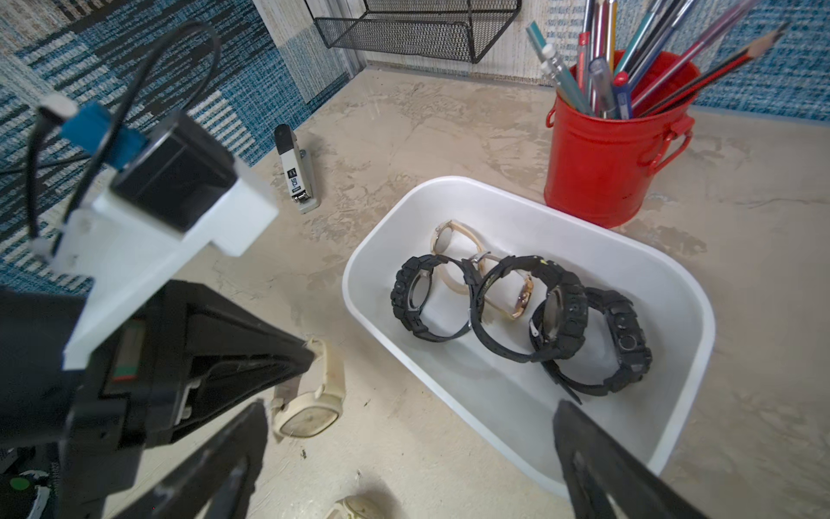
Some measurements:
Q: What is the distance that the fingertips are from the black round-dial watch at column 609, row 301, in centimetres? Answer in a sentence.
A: The black round-dial watch at column 609, row 301 is 19.0 cm away.
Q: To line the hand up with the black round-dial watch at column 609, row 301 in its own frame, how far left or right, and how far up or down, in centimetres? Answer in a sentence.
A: You'd move 14.6 cm right and 3.5 cm down.
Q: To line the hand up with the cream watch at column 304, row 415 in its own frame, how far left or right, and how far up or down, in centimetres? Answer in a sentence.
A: It's 6.4 cm left and 6.7 cm down in the gripper's frame.
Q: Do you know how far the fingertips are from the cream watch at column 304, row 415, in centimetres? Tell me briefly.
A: My estimate: 10.7 cm.
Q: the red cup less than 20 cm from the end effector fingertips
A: no
